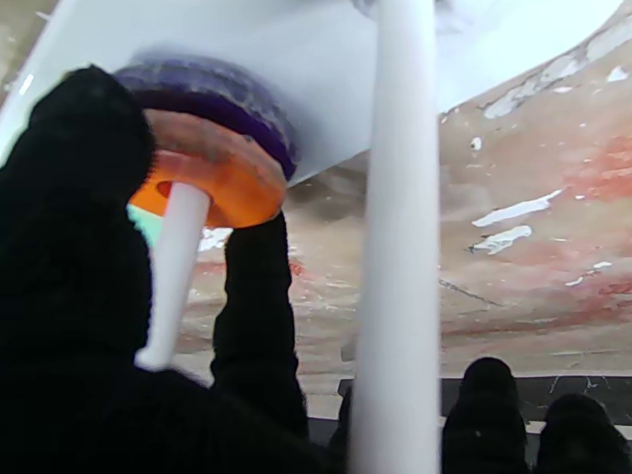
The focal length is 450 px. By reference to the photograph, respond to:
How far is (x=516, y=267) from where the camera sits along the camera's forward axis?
256 millimetres

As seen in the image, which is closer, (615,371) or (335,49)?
(335,49)

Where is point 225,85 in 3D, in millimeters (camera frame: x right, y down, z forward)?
(-25, -42, 127)

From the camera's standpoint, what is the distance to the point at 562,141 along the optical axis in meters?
0.150

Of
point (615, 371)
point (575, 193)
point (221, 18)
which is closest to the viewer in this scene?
point (221, 18)

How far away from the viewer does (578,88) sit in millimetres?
127

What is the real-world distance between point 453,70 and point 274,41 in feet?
0.163

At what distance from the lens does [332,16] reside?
0.110 metres

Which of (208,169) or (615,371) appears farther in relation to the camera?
(615,371)

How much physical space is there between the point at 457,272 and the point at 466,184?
104 millimetres

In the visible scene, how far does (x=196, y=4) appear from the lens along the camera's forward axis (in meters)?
0.110

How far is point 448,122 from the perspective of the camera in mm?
146

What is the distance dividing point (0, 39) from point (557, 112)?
163 mm

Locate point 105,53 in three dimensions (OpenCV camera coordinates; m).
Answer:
(-0.057, -0.050, 0.126)

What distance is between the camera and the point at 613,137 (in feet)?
0.479

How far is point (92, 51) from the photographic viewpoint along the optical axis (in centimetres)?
12.7

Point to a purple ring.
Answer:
[225,98]

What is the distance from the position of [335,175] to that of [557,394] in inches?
17.29
